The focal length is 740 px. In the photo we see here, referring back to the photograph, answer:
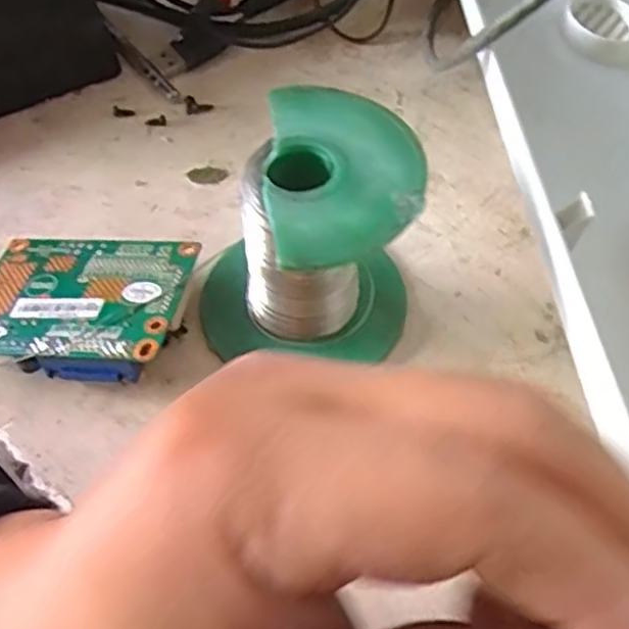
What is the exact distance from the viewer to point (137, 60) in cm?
32.3

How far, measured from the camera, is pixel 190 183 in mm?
289

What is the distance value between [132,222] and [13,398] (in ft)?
0.258

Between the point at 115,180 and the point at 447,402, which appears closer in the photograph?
the point at 447,402

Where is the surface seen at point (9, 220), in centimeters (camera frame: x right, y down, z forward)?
(-11.2, -3.5, 28.0)

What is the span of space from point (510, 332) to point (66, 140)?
0.190 m

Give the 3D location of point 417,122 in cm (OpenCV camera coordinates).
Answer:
(4.3, -8.0, 30.8)

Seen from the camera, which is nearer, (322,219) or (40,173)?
(322,219)

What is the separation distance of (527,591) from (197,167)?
22.7 centimetres

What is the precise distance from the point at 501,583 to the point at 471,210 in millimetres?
196

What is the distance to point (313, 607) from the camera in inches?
4.47

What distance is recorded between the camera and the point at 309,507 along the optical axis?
0.103 metres

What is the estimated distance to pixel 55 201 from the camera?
0.286 metres

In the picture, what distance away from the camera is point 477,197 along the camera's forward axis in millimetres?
286

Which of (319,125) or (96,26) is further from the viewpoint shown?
(96,26)

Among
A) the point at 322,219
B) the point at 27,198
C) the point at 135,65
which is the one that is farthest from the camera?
the point at 135,65

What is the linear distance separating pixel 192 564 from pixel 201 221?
19.0cm

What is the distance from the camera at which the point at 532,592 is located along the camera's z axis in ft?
0.345

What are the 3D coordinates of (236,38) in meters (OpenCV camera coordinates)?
(-0.034, -0.122, 0.330)

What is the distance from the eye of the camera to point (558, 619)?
0.107 metres

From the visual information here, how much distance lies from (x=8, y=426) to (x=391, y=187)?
0.138 m

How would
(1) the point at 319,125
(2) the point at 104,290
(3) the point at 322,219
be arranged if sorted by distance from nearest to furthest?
(3) the point at 322,219, (1) the point at 319,125, (2) the point at 104,290

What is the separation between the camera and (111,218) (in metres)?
0.282
